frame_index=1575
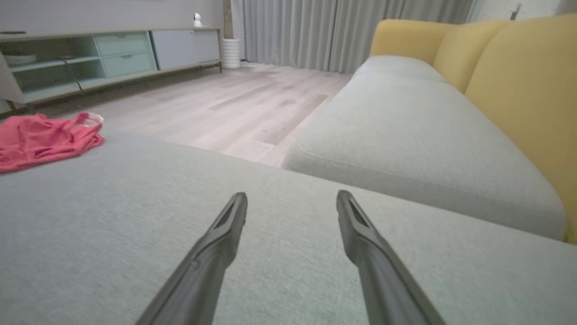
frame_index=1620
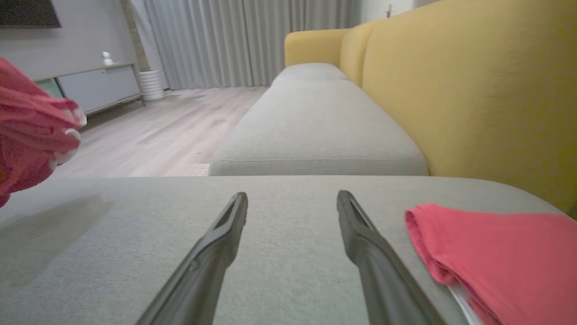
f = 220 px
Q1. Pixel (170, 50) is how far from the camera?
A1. It's roughly 3.275 m from the lens.

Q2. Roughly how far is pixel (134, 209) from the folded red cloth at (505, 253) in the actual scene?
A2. It's about 0.429 m.

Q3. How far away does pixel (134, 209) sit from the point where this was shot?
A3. Roughly 0.310 m from the viewpoint.

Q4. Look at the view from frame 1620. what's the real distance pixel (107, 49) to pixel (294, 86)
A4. Roughly 2.604 m in a straight line.

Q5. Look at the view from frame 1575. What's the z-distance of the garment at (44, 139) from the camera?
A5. It's about 0.355 m away.

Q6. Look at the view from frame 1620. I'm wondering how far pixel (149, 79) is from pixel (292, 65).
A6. Straight line: 1.832 m.

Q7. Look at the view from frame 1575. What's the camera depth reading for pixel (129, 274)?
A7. 0.179 m from the camera.

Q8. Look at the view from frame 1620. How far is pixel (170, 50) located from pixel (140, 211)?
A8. 3.912 m or so.

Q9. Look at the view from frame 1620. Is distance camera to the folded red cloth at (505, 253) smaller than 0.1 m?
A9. Nope.

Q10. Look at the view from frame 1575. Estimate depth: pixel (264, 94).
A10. It's 2.054 m away.

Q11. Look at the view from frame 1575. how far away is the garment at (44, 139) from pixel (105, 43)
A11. roughly 1.746 m

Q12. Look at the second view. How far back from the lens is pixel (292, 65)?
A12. Around 2.344 m.

